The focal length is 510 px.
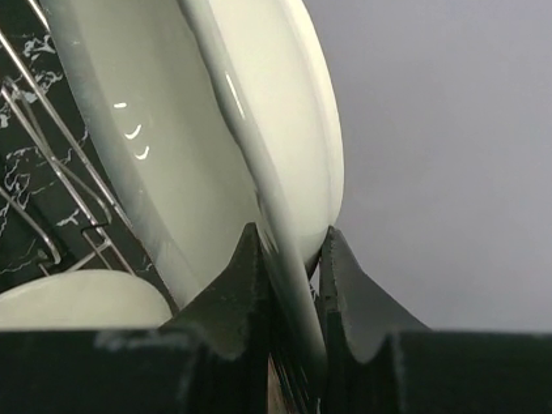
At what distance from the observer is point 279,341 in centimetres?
10.8

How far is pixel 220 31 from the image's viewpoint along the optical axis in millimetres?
98

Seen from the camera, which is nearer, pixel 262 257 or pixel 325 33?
pixel 262 257

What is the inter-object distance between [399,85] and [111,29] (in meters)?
0.18

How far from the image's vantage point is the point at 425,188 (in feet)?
1.09

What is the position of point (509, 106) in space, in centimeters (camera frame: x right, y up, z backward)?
(12.8, 5.5, -27.0)

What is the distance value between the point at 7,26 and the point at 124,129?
17.4 cm

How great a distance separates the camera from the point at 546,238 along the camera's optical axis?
0.31 meters

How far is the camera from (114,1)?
7.01 inches

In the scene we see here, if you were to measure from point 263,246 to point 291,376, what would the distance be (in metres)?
0.03

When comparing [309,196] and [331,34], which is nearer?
[309,196]

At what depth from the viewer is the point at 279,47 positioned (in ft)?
0.36

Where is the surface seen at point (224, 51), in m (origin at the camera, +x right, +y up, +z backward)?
(-0.010, 0.030, -0.098)

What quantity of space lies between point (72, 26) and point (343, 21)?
0.16 m

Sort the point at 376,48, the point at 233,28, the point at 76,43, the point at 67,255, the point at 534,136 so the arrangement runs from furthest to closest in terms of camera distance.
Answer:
the point at 67,255 > the point at 376,48 > the point at 534,136 > the point at 76,43 > the point at 233,28

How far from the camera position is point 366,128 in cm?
33.1

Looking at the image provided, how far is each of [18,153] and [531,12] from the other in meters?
0.29

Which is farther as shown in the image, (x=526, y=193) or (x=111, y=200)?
(x=111, y=200)

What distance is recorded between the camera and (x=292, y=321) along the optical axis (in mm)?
104

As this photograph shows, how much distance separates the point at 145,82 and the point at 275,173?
109 millimetres

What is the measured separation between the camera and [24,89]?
0.32 meters

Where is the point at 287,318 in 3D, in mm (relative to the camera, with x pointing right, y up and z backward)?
(2, -22, -105)

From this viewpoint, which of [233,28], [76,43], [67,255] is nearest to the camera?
[233,28]
